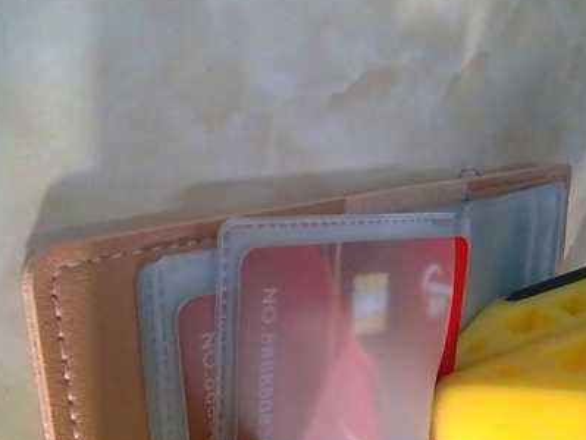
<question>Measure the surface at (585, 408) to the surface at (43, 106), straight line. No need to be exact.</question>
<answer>0.10 m</answer>
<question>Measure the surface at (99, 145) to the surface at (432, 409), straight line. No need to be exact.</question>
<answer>0.09 m</answer>
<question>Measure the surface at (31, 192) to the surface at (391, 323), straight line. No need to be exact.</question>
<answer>0.07 m</answer>
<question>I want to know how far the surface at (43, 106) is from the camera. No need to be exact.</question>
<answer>0.07 m</answer>
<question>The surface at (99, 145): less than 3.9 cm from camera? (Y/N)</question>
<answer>N</answer>
